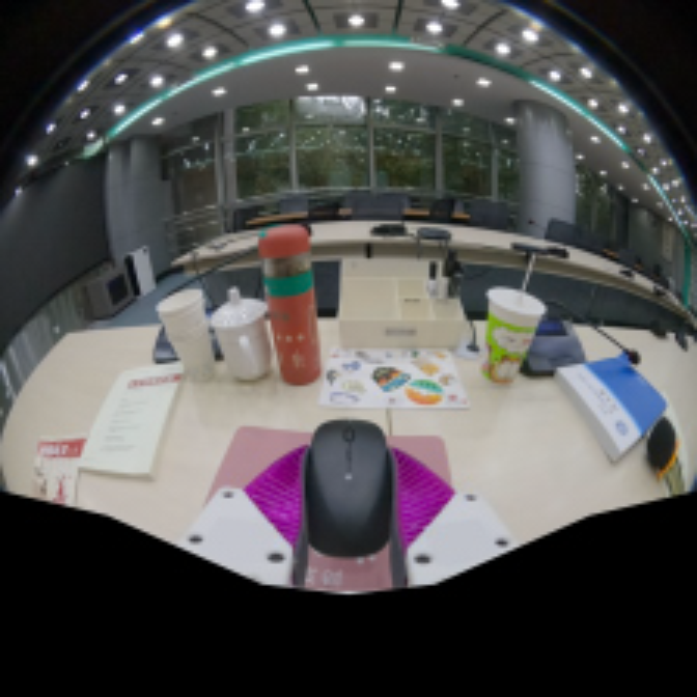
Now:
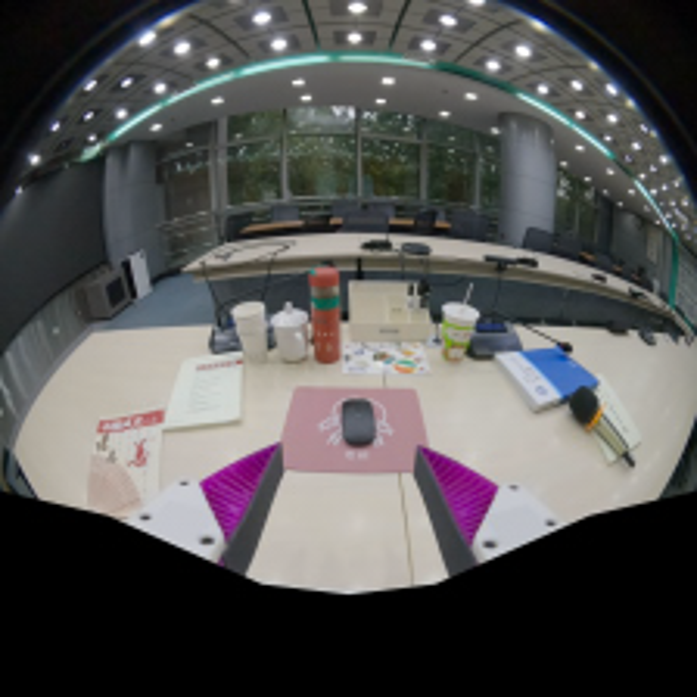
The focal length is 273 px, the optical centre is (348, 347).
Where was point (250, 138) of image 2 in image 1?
[257, 130]
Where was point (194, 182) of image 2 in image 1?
[204, 177]
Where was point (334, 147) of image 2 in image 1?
[346, 142]
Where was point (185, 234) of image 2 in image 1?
[194, 228]
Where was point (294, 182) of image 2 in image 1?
[307, 177]
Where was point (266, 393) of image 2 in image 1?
[196, 433]
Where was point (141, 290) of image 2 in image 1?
[145, 287]
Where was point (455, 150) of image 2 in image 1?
[471, 143]
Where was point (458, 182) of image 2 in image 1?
[474, 176]
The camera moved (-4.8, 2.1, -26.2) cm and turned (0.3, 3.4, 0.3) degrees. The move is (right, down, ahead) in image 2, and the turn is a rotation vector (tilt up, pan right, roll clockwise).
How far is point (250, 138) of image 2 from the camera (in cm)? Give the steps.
Same point in image 1: (257, 130)
Lens distortion: too large to triangulate
Depth ≈ 364.2 cm
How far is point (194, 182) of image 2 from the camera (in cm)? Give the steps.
Same point in image 1: (204, 177)
Lens distortion: too large to triangulate
Depth ≈ 378.3 cm
